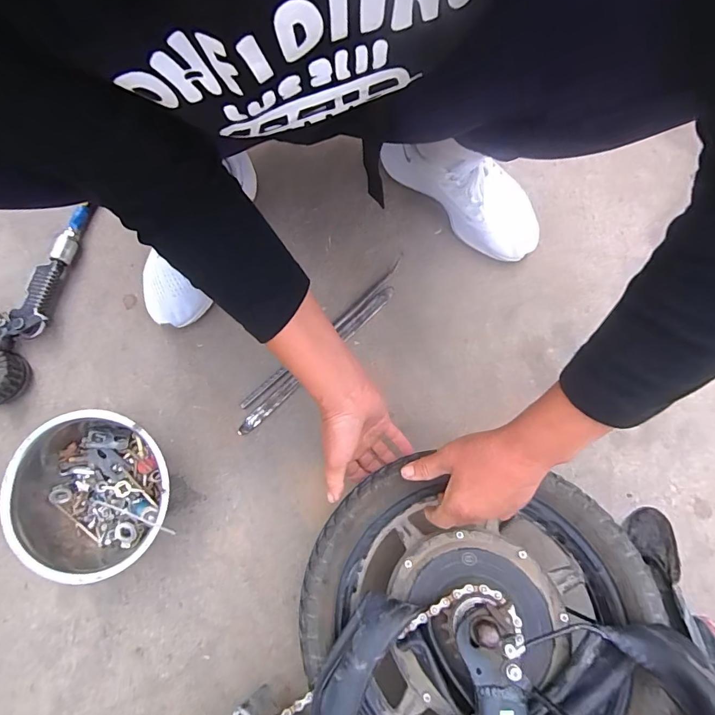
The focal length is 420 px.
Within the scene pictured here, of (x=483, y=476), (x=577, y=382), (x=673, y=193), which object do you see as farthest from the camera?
(x=673, y=193)

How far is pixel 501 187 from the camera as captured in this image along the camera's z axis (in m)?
0.60

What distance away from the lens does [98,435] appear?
49.9 centimetres

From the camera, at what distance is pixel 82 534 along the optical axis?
0.48 meters

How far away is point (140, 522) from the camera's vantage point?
481mm

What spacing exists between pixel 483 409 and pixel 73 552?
544 millimetres

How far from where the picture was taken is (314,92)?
0.776ft

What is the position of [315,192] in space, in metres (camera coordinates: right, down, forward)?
(-0.066, -0.248, 0.649)

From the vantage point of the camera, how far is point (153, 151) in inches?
12.53

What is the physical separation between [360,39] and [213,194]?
0.19 metres

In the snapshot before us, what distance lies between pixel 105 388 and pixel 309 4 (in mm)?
524

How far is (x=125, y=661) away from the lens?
0.48 metres

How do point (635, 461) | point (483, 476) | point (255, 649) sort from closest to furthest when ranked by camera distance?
point (483, 476), point (255, 649), point (635, 461)

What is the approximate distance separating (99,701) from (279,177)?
0.72 metres

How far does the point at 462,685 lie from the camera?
1.212 ft

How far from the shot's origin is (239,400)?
1.844 ft

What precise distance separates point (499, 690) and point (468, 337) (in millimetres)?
404

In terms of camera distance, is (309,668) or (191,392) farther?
(191,392)

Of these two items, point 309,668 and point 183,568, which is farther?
point 183,568

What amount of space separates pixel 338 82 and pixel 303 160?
0.45 metres

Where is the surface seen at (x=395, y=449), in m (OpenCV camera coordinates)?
(0.043, 0.110, 0.503)

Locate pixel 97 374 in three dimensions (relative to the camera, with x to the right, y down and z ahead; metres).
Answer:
(-0.358, 0.024, 0.556)

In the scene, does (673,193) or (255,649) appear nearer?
(255,649)
